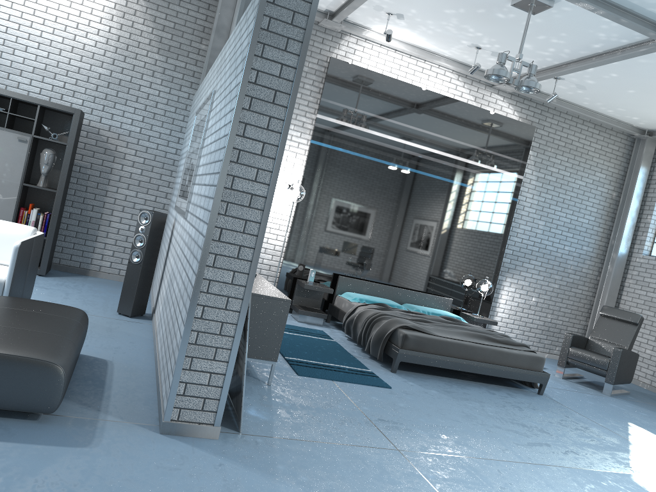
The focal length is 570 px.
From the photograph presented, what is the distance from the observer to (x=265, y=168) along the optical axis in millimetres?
3094

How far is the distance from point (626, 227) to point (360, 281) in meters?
4.65

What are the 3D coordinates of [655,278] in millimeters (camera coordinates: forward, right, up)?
(8834, 5096, -503)

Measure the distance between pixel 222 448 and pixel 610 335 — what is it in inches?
262

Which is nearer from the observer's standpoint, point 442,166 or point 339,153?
point 339,153

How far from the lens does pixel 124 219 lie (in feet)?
23.4

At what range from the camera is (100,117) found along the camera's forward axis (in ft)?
22.7

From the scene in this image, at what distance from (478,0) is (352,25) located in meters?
2.00

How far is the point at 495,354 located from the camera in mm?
6140

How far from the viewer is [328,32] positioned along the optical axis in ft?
25.2

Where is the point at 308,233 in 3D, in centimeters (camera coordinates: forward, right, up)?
(775, -27, 17)

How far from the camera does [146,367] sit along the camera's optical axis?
4.11m

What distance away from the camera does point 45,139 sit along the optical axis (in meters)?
6.27

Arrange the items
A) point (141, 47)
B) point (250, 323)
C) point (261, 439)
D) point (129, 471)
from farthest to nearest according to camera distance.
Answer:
point (141, 47) > point (250, 323) > point (261, 439) > point (129, 471)

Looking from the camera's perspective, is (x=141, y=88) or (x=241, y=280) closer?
(x=241, y=280)

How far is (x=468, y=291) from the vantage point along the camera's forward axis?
28.3 ft

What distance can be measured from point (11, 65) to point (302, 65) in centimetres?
508

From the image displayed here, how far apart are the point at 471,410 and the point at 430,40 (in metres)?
4.88

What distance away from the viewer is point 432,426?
430 centimetres

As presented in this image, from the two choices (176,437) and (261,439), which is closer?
(176,437)

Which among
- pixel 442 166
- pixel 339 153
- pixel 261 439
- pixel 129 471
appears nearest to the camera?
pixel 129 471

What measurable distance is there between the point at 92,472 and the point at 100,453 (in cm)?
19

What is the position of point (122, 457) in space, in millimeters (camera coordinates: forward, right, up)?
(2718, -982, -1010)
